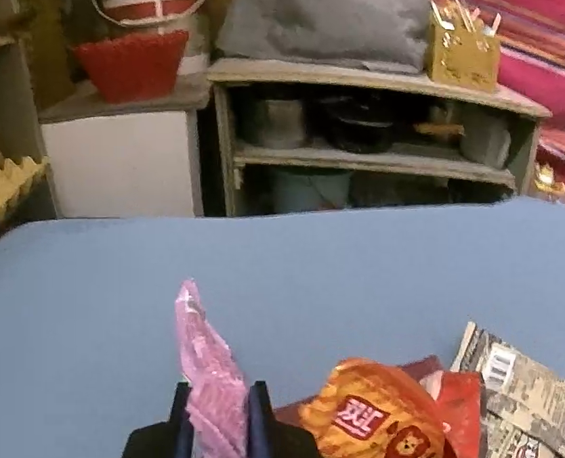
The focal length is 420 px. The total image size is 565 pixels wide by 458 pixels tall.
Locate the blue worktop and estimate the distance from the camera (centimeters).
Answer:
[55,328], 26.5 centimeters

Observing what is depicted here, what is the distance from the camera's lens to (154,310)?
0.29 meters

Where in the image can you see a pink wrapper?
[211, 382]

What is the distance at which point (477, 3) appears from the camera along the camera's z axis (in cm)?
103.6

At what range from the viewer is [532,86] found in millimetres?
1154

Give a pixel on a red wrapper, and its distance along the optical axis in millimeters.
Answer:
(465, 416), 140 millimeters

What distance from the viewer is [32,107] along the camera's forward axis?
673 millimetres

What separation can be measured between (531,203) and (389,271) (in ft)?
0.93

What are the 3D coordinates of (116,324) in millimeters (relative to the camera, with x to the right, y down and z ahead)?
(-117, 67, 273)

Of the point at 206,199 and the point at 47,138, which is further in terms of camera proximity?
the point at 206,199

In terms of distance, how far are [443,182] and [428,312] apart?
0.94m

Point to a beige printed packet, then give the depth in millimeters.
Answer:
(536, 429), 188 millimeters

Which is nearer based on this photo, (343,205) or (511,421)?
(511,421)

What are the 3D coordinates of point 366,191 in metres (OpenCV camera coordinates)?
(0.243, -0.110, 1.190)

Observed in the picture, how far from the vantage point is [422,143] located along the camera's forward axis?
100.8cm

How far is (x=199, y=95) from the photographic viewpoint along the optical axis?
2.566ft

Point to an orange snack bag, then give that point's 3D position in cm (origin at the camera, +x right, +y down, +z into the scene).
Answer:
(381, 436), at (3.9, 7.4, 13.7)

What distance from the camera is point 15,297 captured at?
29.2cm

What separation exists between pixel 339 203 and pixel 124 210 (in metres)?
0.59

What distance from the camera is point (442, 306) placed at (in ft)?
0.98

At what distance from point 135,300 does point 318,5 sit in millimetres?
789

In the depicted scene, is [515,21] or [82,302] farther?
[515,21]
